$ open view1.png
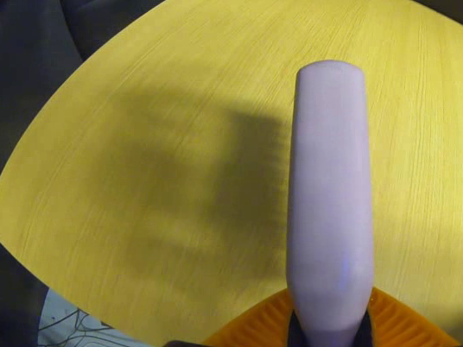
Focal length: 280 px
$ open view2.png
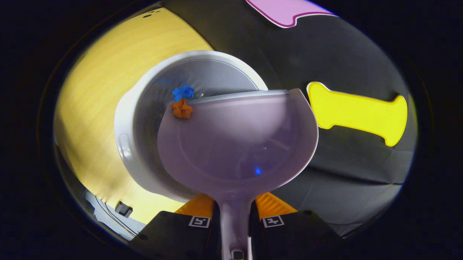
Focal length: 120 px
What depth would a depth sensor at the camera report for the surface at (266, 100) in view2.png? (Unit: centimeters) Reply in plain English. Looks like 16.8 centimetres.
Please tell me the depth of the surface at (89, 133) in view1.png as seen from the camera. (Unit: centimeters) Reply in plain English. Around 28.4 centimetres.
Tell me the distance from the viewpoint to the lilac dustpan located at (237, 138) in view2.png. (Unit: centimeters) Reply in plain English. Close to 17.0 centimetres.
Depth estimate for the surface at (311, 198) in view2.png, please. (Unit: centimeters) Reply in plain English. I'd estimate 37.3 centimetres.
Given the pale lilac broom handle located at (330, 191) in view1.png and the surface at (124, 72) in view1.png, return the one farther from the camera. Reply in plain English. I think the surface at (124, 72) in view1.png.
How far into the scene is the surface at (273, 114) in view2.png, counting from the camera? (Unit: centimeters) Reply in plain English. Its depth is about 16.7 centimetres.
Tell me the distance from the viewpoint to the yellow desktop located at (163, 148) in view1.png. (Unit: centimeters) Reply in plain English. 27.1 centimetres from the camera.
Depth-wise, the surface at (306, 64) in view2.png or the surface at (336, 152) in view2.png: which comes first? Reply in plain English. That would be the surface at (306, 64) in view2.png.
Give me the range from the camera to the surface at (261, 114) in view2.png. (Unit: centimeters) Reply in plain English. I'd say 17.0 centimetres.
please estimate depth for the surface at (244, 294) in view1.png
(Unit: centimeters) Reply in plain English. I'd estimate 20.8 centimetres.
